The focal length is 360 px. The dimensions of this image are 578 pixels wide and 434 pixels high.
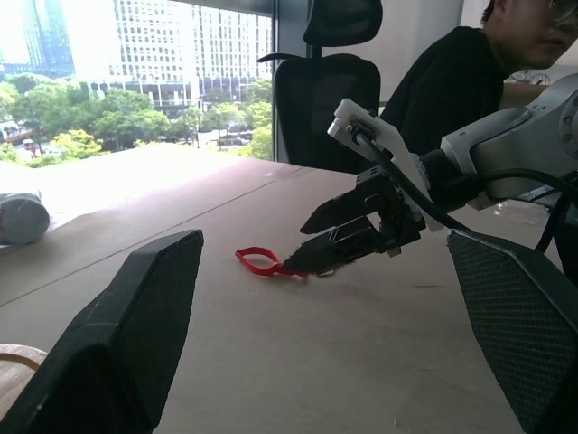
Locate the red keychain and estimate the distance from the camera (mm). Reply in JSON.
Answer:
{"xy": [256, 261], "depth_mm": 355}

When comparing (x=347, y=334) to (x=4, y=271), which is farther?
(x=4, y=271)

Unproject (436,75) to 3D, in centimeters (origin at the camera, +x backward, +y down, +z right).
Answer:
(-87.5, -35.3, 36.2)

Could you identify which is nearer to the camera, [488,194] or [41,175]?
[488,194]

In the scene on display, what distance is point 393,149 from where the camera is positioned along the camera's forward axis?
0.23 m

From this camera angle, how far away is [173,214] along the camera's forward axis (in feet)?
1.55

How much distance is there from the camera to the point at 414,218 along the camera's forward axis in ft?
0.82

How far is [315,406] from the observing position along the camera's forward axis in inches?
8.06

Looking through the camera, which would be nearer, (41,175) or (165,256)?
(165,256)

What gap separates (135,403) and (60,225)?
17.32 inches

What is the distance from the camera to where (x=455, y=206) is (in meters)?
0.25

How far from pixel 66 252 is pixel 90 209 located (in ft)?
0.39

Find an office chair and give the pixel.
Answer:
(327, 99)

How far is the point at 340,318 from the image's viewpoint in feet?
0.90

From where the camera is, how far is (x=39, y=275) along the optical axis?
330 mm

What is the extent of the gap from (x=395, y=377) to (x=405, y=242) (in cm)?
9.2

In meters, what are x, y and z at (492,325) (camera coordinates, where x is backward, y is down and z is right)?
(-0.079, 0.024, 0.045)

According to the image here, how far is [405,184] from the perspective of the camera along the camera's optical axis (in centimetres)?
21.2

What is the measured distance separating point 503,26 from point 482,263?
1010 mm
